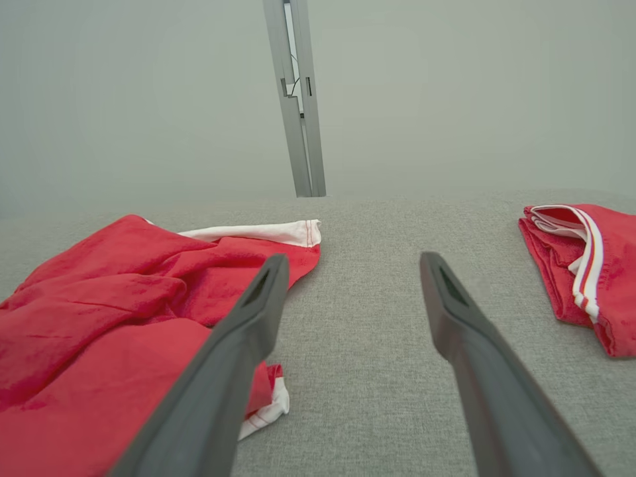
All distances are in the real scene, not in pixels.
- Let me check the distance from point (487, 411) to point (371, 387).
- 15.9 cm.
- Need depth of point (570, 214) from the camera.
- 27.7 cm.
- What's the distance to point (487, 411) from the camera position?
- 6.0 cm.
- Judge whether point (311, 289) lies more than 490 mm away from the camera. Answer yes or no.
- No.
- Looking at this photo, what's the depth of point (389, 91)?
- 65.3 cm.
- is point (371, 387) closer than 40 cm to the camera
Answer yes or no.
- Yes.
